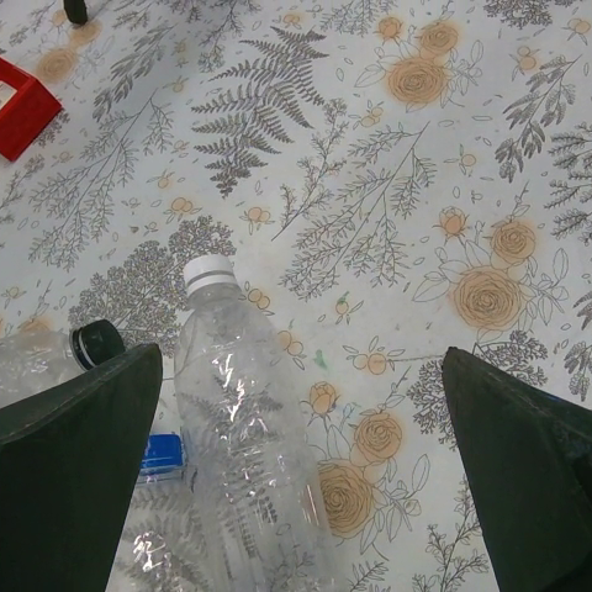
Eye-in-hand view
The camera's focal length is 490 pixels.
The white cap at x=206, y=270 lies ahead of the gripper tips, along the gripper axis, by 4 in.
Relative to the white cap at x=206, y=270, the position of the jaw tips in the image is lower.
